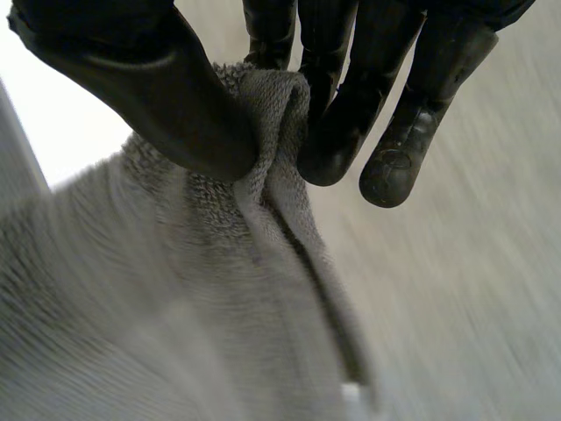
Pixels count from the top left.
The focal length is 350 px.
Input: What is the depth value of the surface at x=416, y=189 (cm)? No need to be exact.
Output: About 55cm
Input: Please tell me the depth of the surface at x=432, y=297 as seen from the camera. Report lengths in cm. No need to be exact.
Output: About 56cm
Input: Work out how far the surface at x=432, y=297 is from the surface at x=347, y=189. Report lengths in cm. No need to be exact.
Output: About 23cm
